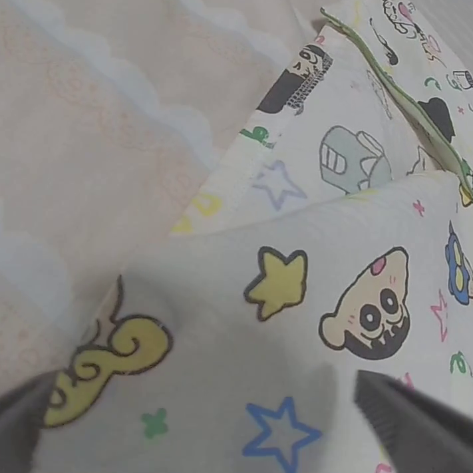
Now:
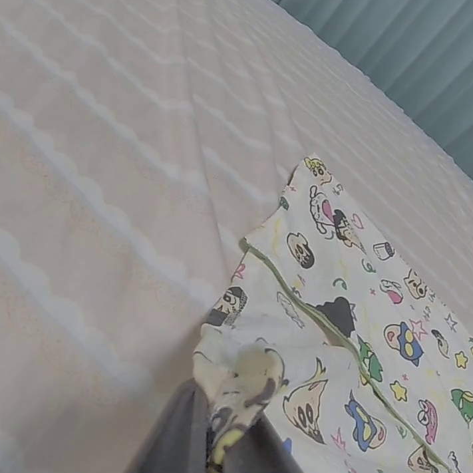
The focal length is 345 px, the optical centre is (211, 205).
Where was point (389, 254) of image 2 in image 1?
[470, 84]
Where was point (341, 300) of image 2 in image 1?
[437, 100]
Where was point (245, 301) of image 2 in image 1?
[329, 63]
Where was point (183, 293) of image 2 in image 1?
[244, 43]
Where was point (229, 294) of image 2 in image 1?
[308, 51]
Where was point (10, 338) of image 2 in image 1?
[4, 67]
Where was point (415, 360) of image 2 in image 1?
out of view
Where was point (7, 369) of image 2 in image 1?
out of view
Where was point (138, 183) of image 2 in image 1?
out of view
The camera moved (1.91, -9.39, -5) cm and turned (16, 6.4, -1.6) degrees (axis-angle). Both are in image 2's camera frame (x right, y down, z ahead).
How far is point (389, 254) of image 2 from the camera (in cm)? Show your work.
Match in image 1: (470, 84)
Lens distortion: too large to triangulate
Depth by eye ≈ 41.9 cm
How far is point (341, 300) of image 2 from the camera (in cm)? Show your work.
Match in image 1: (437, 100)
Lens distortion: too large to triangulate
Depth by eye ≈ 31.0 cm
